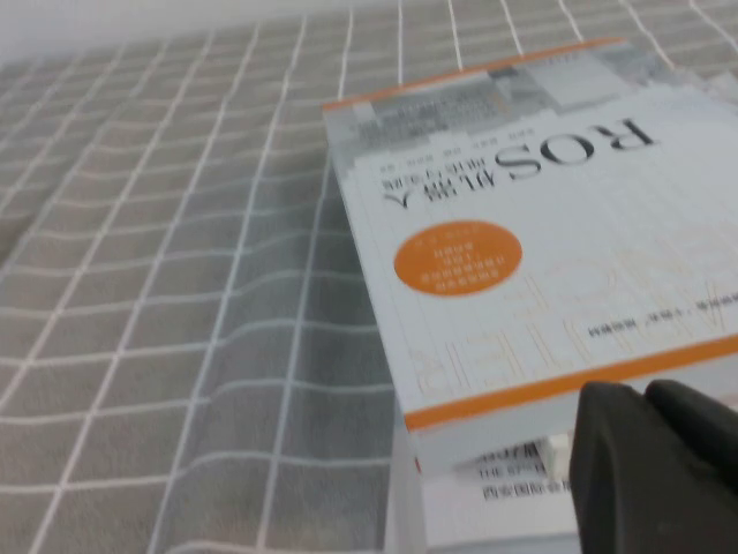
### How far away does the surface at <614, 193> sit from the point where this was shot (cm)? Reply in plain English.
29.8 cm, roughly.

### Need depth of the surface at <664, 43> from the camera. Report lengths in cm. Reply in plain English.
Roughly 50.3 cm.

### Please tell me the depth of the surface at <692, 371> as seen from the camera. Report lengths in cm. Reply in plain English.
I'd say 22.5 cm.

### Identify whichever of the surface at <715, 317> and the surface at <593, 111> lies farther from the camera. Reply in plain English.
I'd go with the surface at <593, 111>.

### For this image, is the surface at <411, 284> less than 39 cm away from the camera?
Yes.

